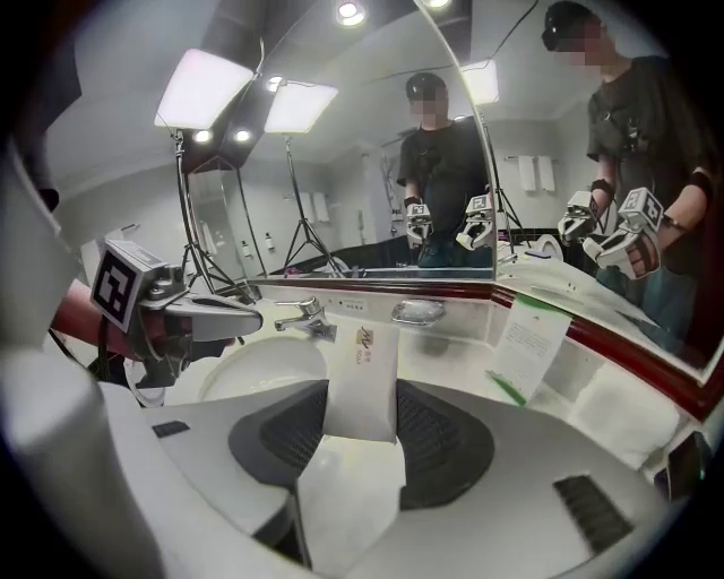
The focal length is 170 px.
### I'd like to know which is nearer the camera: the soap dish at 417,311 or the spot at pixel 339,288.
The soap dish at 417,311.

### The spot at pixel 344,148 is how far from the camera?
1756mm.

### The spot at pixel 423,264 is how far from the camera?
945mm.

